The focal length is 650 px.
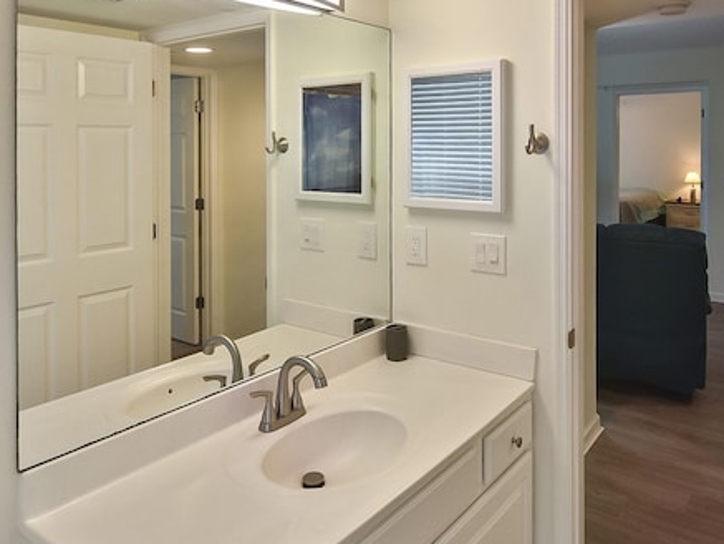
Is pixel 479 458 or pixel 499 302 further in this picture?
pixel 499 302

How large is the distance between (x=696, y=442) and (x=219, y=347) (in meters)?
2.73

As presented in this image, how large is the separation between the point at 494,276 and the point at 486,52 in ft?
2.25

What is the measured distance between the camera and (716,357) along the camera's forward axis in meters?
4.68

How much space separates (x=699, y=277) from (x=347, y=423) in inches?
109

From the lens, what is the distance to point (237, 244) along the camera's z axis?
1.84 m

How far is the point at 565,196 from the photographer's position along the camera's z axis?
6.12 ft

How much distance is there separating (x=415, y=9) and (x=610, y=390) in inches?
114

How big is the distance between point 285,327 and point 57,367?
73cm

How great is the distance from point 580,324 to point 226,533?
4.11 feet

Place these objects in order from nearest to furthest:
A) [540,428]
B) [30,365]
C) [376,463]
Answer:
1. [30,365]
2. [376,463]
3. [540,428]

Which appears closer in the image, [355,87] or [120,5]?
[120,5]

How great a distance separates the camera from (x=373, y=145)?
7.35ft

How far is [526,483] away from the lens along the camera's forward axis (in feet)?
6.36

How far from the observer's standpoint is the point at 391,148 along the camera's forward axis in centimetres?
224

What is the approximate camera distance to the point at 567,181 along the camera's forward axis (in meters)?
1.86

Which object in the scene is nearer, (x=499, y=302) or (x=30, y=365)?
(x=30, y=365)

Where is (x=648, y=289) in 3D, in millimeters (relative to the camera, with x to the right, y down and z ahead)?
(1701, 103, 3812)

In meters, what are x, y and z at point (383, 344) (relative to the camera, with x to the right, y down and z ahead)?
(0.07, 0.25, 2.24)

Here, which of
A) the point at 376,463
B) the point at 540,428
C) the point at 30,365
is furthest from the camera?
the point at 540,428

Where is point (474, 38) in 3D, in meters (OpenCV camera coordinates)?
(0.35, -0.72, 2.01)

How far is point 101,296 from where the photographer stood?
1.46m

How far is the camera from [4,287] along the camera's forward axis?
1.22 metres
